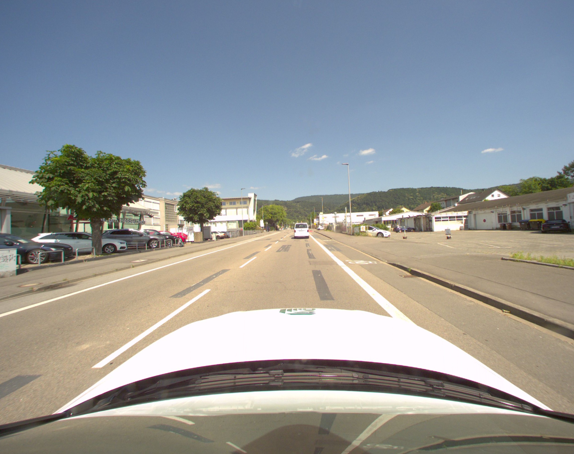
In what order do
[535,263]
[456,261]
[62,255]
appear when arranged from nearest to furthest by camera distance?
[535,263], [456,261], [62,255]

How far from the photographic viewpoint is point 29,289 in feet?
23.4

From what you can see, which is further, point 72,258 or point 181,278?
point 72,258

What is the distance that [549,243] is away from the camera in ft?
42.2

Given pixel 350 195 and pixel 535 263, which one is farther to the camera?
pixel 350 195

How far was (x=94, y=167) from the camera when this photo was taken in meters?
12.9

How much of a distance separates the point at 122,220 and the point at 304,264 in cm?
2361

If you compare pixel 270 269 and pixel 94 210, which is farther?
pixel 94 210

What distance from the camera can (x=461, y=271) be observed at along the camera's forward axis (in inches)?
241

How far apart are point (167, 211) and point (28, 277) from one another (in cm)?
4308

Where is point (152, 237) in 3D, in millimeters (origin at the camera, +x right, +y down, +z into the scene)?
(-11203, 867, 18937)

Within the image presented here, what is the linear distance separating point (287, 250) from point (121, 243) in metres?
11.5

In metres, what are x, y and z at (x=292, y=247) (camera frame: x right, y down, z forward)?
(0.47, 1.47, 16.48)

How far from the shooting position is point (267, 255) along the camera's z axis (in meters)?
11.8

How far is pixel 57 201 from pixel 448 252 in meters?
19.5

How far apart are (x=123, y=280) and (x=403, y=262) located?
32.2ft

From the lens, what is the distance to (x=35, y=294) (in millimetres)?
6716

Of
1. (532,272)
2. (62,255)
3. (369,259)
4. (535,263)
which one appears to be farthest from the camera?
(62,255)

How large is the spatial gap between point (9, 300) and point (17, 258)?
13.9ft

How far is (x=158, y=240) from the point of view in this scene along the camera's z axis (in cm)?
1917

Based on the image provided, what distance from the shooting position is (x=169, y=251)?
665 inches

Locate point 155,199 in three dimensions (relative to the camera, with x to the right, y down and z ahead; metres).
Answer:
(-26.81, -5.49, 46.16)

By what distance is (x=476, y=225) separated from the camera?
41052 millimetres
